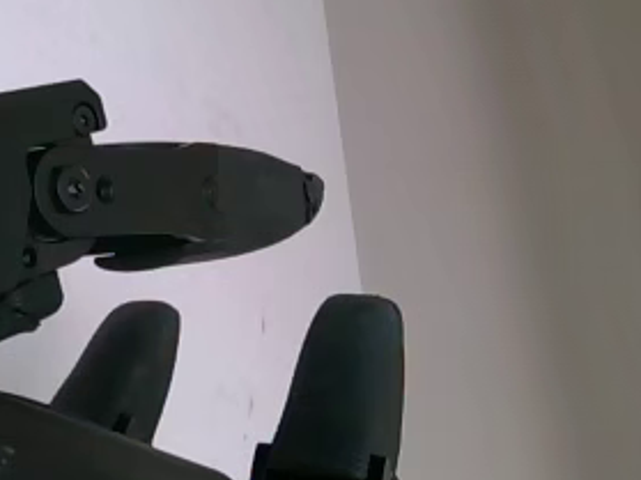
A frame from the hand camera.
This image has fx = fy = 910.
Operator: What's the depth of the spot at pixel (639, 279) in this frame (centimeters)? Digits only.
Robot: 62.1
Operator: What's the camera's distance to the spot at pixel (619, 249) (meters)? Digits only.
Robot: 0.629
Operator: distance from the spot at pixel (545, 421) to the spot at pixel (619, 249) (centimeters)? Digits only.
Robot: 12.3
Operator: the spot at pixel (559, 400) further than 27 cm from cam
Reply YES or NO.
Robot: YES
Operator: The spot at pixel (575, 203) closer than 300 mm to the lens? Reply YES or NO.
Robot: NO
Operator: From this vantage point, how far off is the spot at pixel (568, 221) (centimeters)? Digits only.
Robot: 64.2
